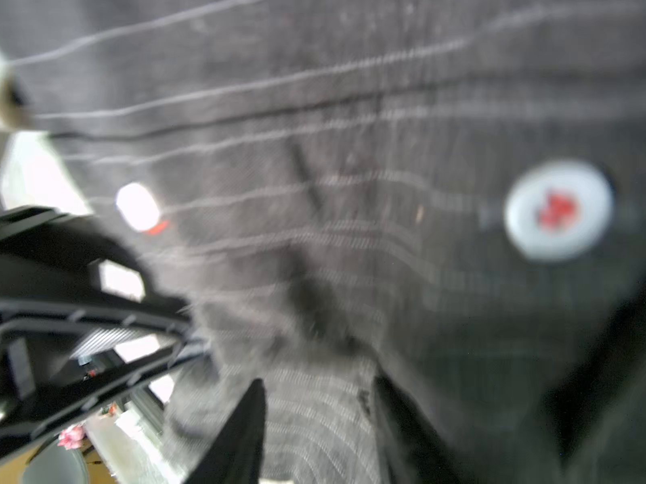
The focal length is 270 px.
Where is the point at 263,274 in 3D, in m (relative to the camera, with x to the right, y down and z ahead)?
(-0.017, 0.009, 0.078)

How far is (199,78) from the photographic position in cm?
6.0

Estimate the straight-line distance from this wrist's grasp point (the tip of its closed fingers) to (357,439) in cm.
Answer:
3.4

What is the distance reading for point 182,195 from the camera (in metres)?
0.065

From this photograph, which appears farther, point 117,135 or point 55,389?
point 55,389

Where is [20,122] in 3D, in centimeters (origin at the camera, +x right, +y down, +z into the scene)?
(-8.2, -3.1, 7.1)

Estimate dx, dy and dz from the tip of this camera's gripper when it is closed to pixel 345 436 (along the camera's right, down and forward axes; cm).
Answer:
(1.3, 2.7, 1.9)

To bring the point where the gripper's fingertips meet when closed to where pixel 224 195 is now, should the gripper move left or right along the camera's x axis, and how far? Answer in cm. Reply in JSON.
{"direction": "left", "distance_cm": 2.3}

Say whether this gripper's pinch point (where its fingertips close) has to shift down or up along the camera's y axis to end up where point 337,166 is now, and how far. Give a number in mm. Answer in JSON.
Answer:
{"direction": "up", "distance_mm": 66}

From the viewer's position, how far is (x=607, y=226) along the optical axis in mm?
53

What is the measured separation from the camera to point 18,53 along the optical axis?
60 mm

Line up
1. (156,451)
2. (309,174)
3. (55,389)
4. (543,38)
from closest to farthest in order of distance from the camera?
(543,38), (309,174), (55,389), (156,451)

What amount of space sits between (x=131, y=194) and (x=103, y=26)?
0.036m

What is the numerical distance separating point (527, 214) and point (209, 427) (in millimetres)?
162

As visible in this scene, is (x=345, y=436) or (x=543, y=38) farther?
(x=345, y=436)

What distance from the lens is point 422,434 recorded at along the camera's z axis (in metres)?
0.069

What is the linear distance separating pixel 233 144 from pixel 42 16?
49mm

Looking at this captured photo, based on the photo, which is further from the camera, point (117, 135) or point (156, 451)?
point (156, 451)

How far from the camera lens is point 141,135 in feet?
0.208

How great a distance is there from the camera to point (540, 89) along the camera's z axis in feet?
0.155

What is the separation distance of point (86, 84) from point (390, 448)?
114 mm

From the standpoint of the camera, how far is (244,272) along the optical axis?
0.078m

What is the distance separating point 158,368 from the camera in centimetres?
12.4

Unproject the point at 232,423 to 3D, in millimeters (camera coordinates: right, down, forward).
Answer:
(-24, 45, 71)

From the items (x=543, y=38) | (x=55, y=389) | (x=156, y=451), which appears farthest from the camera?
(x=156, y=451)
